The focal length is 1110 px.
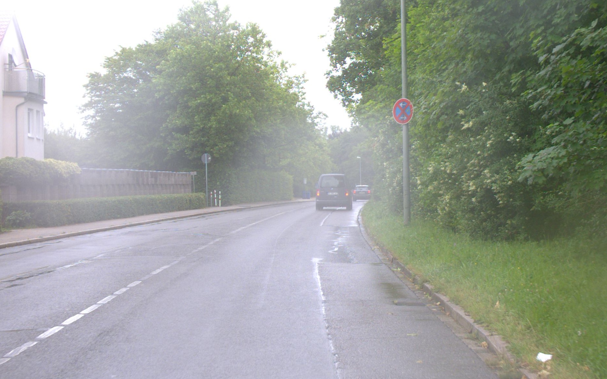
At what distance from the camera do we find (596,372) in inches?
306

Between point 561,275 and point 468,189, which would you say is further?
point 468,189

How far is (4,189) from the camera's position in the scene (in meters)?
32.3

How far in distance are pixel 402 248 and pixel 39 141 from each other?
35516 mm

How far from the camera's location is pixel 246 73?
7593cm

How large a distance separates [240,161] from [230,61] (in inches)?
267

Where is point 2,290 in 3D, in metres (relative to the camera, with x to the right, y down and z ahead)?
(-4.13, 1.38, 15.28)

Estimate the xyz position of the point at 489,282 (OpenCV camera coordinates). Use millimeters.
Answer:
(2154, 1069, 12915)

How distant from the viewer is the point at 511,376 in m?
8.50

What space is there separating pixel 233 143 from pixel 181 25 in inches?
351

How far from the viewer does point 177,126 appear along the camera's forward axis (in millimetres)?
75931

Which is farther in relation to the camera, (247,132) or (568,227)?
(247,132)

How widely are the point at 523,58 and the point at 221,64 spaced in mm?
54311

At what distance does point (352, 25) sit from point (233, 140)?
70.3 ft

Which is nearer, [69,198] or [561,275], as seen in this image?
[561,275]

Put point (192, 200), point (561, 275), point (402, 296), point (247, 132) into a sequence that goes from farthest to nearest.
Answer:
1. point (247, 132)
2. point (192, 200)
3. point (402, 296)
4. point (561, 275)

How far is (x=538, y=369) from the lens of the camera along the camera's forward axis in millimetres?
8518

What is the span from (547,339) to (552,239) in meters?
9.55

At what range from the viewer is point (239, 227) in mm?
33068

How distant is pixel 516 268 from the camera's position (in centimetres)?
1380

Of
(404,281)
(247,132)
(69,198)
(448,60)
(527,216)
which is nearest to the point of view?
(404,281)

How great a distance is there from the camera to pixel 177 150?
76.0 meters

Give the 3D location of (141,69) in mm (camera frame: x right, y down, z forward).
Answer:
(-11344, -8338, 77988)
